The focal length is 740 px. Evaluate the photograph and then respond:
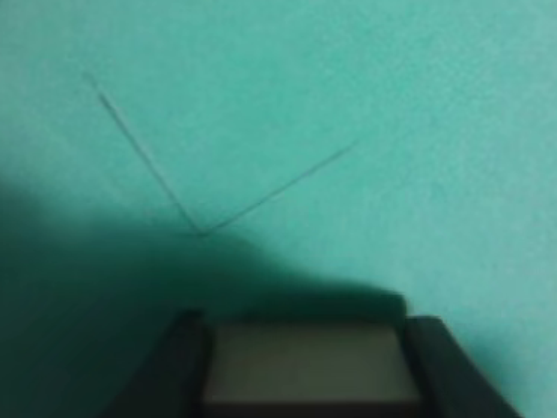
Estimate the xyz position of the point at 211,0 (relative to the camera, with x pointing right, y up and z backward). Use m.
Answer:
(-0.011, 0.033, -0.115)

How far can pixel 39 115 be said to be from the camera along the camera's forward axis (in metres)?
0.122

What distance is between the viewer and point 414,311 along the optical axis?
0.129m

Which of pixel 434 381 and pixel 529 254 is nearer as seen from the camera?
pixel 434 381

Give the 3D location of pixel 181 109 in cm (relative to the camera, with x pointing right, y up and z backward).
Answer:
(-1.6, 1.6, -12.0)

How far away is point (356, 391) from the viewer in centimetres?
10.2

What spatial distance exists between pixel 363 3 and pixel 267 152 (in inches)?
1.13

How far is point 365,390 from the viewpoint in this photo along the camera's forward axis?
10.3 centimetres

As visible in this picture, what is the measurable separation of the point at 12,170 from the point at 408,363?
0.235ft

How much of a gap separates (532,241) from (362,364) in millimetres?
38

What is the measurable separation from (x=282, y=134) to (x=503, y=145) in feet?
0.119

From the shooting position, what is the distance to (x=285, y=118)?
12.0 cm

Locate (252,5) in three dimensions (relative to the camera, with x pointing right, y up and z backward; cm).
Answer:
(-0.4, 3.2, -11.4)

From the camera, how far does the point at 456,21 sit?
0.371 ft

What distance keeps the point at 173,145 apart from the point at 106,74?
0.051ft

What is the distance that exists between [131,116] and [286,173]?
0.027 metres

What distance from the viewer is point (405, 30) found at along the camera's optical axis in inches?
4.49

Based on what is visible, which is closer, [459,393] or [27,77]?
[459,393]

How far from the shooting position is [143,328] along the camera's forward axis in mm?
133

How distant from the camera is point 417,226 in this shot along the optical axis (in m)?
0.124

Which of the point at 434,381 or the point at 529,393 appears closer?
the point at 434,381
